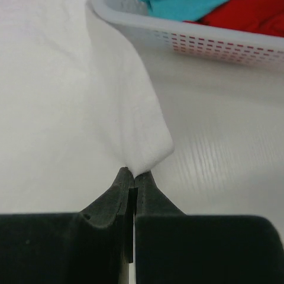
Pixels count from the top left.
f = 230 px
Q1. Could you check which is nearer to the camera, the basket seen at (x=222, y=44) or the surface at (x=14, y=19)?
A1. basket seen at (x=222, y=44)

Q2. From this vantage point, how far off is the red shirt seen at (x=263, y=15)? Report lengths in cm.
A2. 29.3

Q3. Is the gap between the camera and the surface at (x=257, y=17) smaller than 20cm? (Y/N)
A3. N

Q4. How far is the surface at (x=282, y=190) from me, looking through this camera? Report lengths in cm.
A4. 28.3

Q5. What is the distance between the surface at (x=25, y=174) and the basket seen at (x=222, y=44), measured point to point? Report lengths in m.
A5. 0.305

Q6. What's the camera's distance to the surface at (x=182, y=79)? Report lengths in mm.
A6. 329

